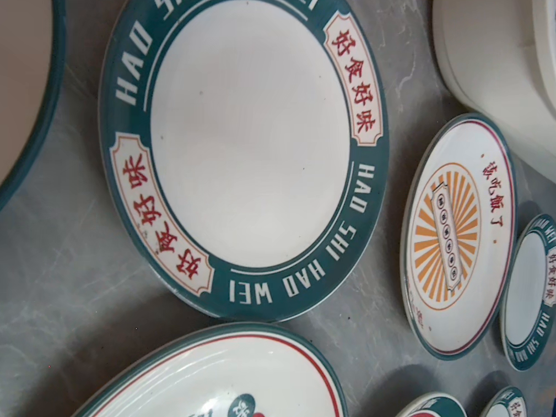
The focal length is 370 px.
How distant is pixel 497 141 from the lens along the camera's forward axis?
0.350 m

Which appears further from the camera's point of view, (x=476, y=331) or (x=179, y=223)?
(x=476, y=331)

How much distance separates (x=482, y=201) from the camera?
1.230 feet

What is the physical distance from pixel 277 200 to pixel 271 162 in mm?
21

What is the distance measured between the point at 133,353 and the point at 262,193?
10.4cm

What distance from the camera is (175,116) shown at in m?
0.178

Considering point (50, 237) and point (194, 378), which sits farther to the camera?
point (194, 378)

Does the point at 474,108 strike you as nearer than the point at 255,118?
No

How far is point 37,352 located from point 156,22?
0.455ft

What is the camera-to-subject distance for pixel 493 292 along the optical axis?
37.7 centimetres

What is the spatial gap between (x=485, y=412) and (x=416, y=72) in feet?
1.129

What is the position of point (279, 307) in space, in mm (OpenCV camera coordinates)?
(0, 53, 206)

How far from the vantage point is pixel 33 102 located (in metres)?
0.129

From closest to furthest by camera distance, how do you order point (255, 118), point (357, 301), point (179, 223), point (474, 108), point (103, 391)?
point (103, 391)
point (179, 223)
point (255, 118)
point (357, 301)
point (474, 108)

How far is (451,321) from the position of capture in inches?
13.53

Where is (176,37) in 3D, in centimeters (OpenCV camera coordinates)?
(-4.6, -7.2, 17.3)

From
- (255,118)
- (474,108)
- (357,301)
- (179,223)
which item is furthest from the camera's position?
(474,108)

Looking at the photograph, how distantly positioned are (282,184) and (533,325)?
45.7 cm

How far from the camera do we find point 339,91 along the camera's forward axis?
0.241 m

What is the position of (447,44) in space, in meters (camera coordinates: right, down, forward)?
(0.130, -0.117, 0.294)

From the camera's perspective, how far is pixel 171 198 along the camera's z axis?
17.6cm

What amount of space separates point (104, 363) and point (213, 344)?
0.050m

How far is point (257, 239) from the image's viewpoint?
21.2 centimetres
